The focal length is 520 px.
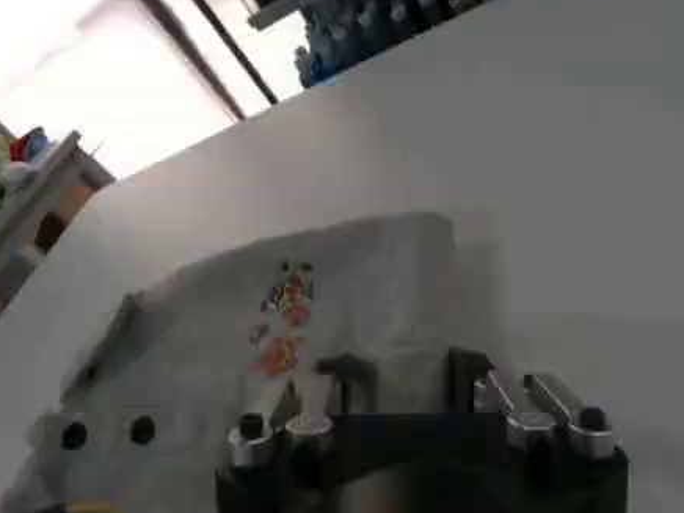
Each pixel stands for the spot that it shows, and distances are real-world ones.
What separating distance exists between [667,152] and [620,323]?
0.099 metres

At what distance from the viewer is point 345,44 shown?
126.1 centimetres

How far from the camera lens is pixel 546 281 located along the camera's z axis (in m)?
0.228

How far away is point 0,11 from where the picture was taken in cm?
222.2

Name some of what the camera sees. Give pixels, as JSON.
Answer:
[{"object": "shirt", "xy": [309, 330]}]

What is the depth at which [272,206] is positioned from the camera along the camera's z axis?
16.74 inches

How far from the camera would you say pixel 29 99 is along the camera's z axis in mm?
2549

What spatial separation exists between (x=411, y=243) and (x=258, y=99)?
2150 millimetres

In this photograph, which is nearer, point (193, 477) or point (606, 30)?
point (193, 477)

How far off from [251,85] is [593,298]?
2.197 meters

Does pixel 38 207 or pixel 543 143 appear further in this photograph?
pixel 38 207

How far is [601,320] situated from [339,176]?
239mm

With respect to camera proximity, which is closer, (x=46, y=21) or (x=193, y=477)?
(x=193, y=477)

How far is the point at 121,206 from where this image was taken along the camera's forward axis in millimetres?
636

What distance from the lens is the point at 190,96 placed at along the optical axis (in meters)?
2.334

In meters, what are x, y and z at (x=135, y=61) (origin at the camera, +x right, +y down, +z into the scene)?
(-0.859, -0.816, 2.262)

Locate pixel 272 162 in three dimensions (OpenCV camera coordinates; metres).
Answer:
(-0.062, -0.085, 0.480)

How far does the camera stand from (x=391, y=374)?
0.221 meters
